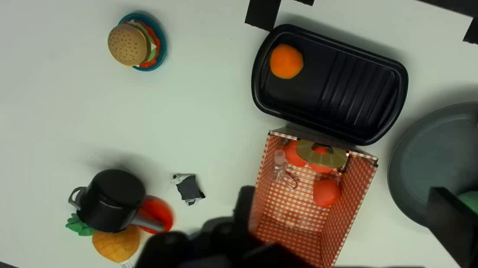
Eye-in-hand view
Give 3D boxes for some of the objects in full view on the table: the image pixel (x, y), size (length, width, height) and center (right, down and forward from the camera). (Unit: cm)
- black tray: [342, 90]; [25.3, 15.0, 2.6]; [14.9, -8.1, 53.8] cm

